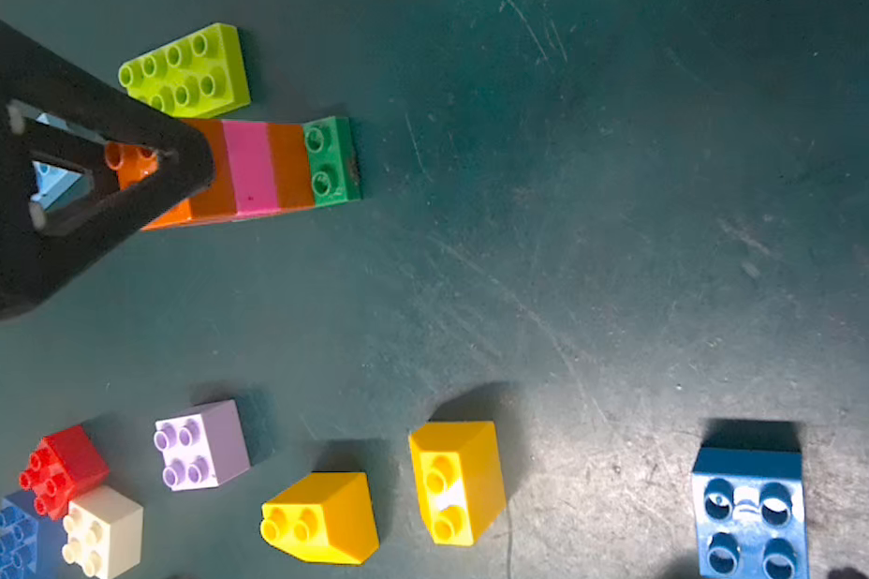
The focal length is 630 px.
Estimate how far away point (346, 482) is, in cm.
26.5
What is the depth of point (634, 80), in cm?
20.9
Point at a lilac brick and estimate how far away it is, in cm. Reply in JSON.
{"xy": [200, 444], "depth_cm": 28.5}
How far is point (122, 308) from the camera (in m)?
0.328
